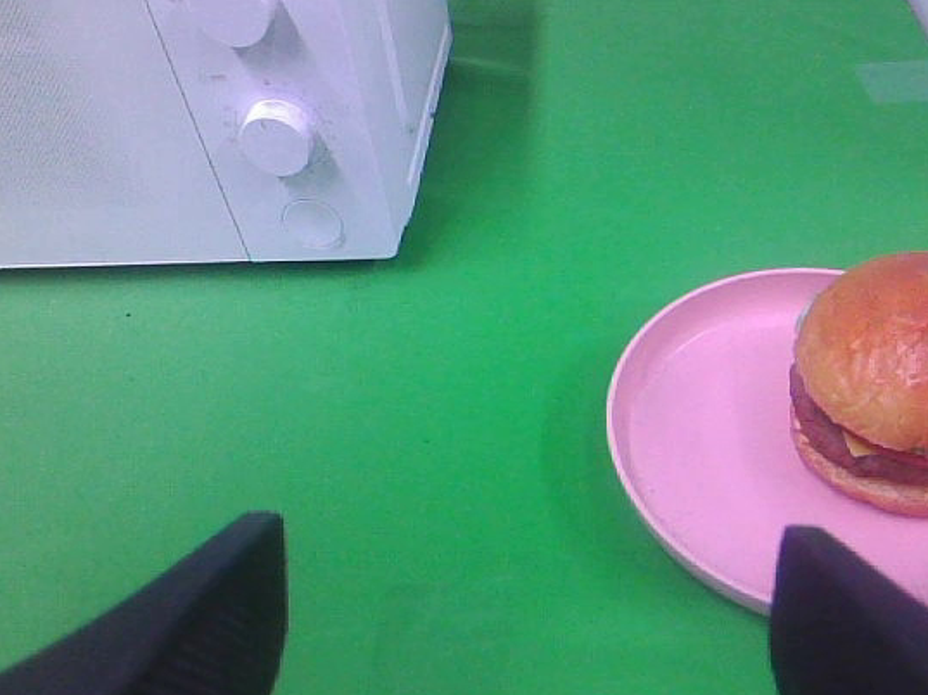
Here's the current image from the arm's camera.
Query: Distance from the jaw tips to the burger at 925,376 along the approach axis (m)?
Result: Approximately 0.199 m.
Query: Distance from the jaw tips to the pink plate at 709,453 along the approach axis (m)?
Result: Approximately 0.270 m.
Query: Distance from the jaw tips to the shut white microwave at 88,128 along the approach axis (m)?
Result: Approximately 0.378 m.
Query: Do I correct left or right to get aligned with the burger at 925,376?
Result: Right.
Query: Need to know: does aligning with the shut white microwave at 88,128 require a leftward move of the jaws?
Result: Yes.
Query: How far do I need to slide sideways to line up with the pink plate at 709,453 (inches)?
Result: Right: 3.5 in.
